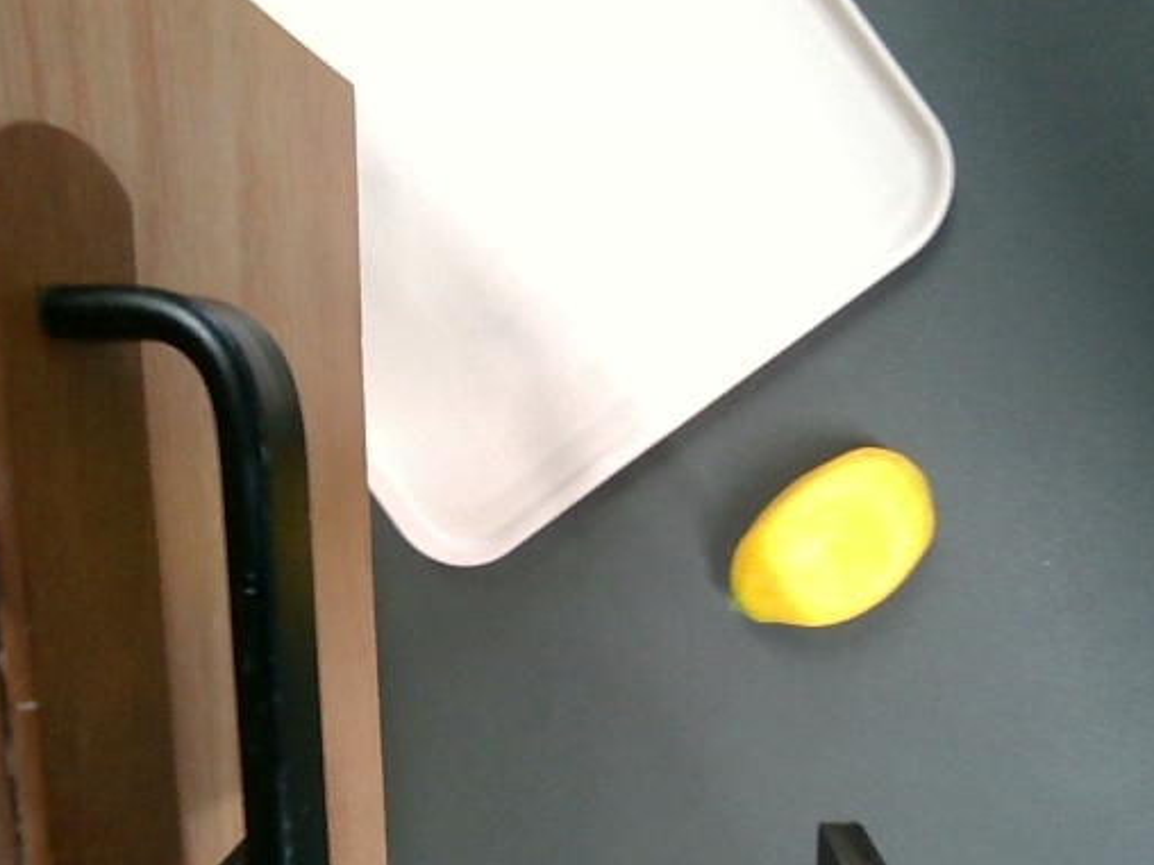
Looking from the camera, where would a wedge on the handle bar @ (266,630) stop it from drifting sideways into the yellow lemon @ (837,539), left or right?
Right
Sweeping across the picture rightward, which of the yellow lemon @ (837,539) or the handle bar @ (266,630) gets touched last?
The yellow lemon
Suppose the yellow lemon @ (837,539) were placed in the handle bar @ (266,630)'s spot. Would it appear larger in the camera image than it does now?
Yes
